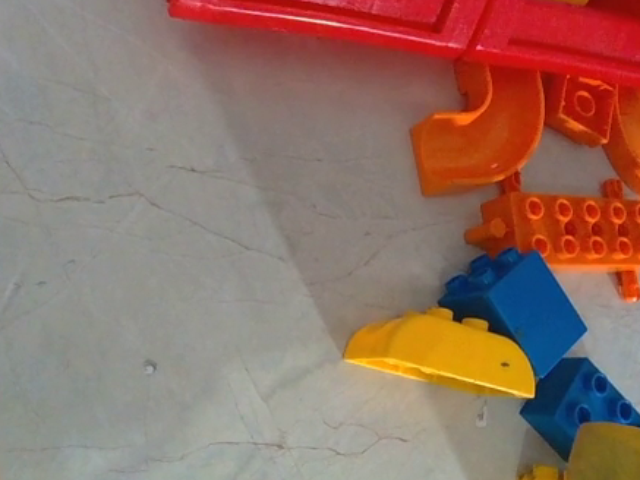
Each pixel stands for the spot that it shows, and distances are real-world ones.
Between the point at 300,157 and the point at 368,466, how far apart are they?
12.1cm

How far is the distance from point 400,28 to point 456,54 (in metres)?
0.03

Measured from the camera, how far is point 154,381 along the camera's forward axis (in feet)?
0.62

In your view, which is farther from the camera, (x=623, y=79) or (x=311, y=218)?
(x=623, y=79)

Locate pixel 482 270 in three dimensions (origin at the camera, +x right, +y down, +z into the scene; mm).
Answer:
(62, 12, 228)

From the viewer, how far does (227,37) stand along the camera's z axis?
0.23 meters

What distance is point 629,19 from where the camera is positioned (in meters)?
0.26

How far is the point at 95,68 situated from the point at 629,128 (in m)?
0.25

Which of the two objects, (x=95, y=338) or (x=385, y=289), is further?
(x=385, y=289)

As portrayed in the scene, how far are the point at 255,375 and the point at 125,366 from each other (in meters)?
0.05

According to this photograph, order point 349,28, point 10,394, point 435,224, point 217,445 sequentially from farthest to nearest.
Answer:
point 435,224 > point 349,28 > point 217,445 > point 10,394

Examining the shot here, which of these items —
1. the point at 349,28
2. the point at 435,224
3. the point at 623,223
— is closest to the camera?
the point at 349,28

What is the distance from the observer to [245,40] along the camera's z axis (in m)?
0.23

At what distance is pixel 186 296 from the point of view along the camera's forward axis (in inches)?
7.87

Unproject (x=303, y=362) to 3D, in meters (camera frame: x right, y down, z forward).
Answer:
(-0.006, 0.045, 0.213)

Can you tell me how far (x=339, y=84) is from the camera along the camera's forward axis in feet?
0.81

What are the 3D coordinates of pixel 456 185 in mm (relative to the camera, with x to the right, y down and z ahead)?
(57, -23, 246)

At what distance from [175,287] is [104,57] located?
0.09 m

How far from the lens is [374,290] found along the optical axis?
23.2 cm

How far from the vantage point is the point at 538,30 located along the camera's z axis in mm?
244

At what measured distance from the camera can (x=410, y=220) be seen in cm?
24.6

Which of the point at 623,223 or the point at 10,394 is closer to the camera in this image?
the point at 10,394
